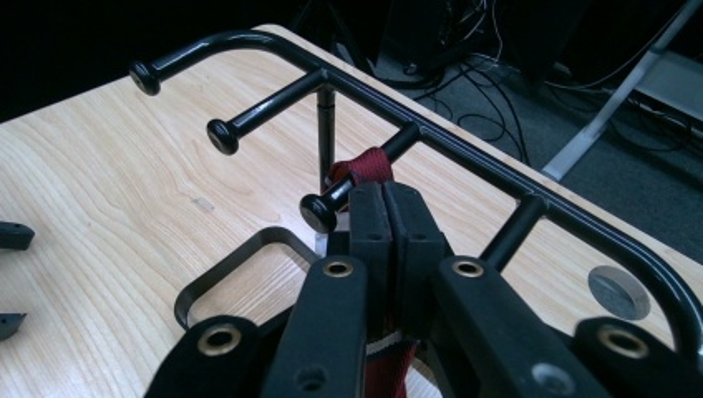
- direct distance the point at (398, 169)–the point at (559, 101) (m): 1.62
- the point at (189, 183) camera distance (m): 0.34
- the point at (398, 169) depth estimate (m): 0.37
